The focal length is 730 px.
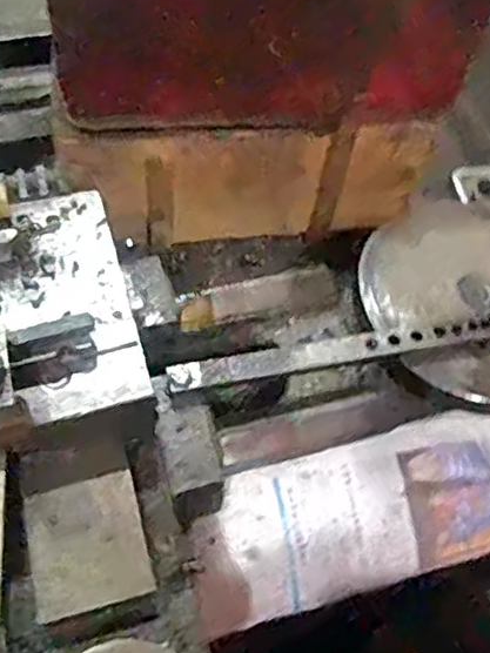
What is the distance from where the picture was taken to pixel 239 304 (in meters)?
0.601

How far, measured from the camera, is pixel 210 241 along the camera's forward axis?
0.767 meters

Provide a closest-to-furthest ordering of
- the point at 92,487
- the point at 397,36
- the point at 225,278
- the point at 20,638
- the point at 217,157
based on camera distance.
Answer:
1. the point at 20,638
2. the point at 92,487
3. the point at 397,36
4. the point at 217,157
5. the point at 225,278

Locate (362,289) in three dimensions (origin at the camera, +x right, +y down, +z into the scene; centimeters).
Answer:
(9.5, -3.1, 59.1)

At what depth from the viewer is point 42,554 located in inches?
17.47

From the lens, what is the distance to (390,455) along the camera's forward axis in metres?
0.624

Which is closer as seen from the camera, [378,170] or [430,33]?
[430,33]

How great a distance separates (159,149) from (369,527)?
0.374 metres

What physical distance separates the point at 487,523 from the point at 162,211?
1.332ft

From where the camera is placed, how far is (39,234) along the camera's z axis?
0.518 m

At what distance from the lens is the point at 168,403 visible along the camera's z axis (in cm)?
51.5

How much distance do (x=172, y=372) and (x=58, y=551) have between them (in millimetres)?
138

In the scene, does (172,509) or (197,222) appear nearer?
(172,509)

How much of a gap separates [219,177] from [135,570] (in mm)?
381

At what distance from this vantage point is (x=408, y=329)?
55.3 cm

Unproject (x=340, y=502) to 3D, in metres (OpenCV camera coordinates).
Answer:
(0.078, 0.143, 0.611)

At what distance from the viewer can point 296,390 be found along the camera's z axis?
0.587m

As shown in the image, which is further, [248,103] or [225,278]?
[225,278]

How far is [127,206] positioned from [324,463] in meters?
0.303

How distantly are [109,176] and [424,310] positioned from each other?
0.308 meters

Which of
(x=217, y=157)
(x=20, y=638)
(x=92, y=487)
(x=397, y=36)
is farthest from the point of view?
(x=217, y=157)

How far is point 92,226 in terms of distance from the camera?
1.719ft

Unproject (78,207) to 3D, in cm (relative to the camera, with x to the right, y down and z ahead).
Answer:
(-12.3, -8.9, 53.2)
